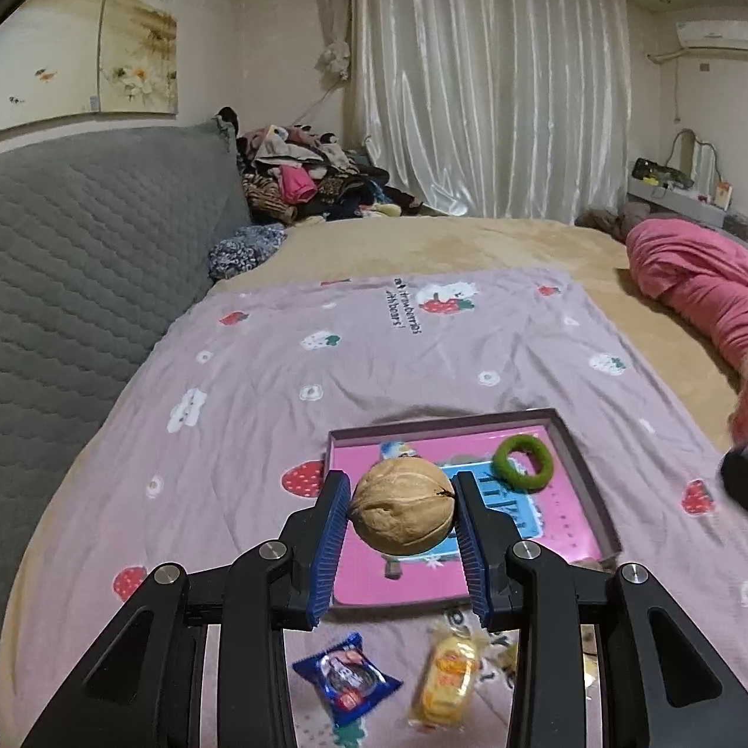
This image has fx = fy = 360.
If a sensor reports each object's distance from the lens in meters, which reading would be higher, the tan walnut or the blue snack packet at (345, 681)?
=> The blue snack packet
From the camera's view, the space between the pink box lid and the tan walnut lies on which side of the pink box lid, right or left?
=> Left
If the photo were cut vertically halfway between the blue snack packet at (345, 681) and the pink box lid, would the pink box lid be on the left or right piece?
=> Right
First claim: the pink box lid is closer to the camera than the blue snack packet at (345, 681). Second claim: the blue snack packet at (345, 681) is closer to the camera than the pink box lid. Which should be accepted, the first claim or the second claim?
=> The second claim
